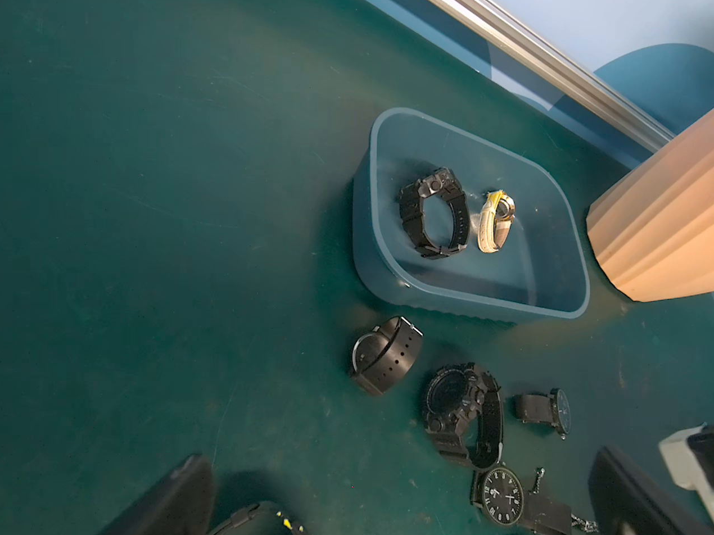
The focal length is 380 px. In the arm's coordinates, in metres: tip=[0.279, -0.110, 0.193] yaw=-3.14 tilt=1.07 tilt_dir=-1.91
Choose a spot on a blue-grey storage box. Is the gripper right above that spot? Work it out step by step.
Blue-grey storage box: pixel (370, 252)
Spot straight below the gripper: (249, 447)
Gap right in the image ≈ 0.052 m
Gap up in the image ≈ 0.116 m
Image right, in the arm's axes = (cos(yaw), sin(yaw)) = (cos(-3.14), sin(-3.14)) = (-1.000, -0.002)
Image up, in the arm's axes = (-sin(yaw), cos(yaw)) = (0.002, -1.000)
Move = gap right × image right + gap up × image up = 0.052 × (-1.000, -0.002) + 0.116 × (0.002, -1.000) = (-0.052, -0.116) m
Goal = tip + move = (0.279, -0.110) + (-0.052, -0.116) = (0.227, -0.226) m
Distance to move = √((-0.052)² + (-0.116)²) = 0.127 m
Lined up (within 0.02 m)? 0.127 ≥ 0.02, so no
